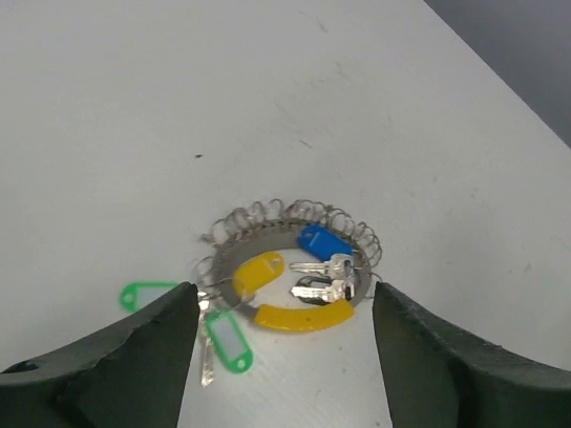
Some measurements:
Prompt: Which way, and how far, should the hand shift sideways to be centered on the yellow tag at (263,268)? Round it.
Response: Close to 2 cm left.

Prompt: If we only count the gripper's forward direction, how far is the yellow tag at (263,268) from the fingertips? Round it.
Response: 10 cm or so.

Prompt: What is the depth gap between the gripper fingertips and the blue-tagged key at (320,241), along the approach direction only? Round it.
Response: About 13 cm, forward only.

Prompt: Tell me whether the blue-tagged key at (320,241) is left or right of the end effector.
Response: Looks like right.

